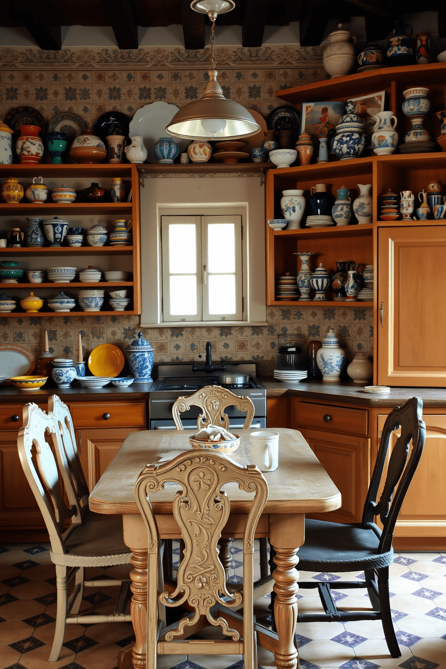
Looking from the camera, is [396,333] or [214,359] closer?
[396,333]

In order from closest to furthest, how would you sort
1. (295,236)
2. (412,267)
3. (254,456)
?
(254,456) → (412,267) → (295,236)

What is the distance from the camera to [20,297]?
13.2 ft

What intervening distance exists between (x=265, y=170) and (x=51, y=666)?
10.1 ft

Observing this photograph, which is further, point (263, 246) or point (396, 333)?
point (263, 246)

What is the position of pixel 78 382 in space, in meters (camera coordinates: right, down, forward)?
(-0.94, 0.31, 3.77)

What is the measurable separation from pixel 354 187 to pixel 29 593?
3013mm

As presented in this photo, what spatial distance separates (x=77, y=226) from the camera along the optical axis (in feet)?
13.1

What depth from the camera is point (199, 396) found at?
9.53ft

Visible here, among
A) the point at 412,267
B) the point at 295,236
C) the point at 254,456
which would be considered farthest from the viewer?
the point at 295,236

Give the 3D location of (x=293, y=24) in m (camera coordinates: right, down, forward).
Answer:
(0.47, -2.09, 3.92)

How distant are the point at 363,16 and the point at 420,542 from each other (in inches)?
129

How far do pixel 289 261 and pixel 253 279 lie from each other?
0.95 feet

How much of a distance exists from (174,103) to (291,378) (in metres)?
2.03

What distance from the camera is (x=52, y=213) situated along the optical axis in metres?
3.95

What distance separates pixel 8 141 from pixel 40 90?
48 cm

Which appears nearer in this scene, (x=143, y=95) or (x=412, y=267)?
(x=412, y=267)

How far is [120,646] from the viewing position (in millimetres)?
2342

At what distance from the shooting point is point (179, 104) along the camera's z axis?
398 centimetres

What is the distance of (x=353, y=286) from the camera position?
3.64 m

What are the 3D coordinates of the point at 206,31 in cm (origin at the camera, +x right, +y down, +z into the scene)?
(-11, -204, 392)

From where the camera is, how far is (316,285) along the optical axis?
379 cm

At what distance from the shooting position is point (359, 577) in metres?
2.96
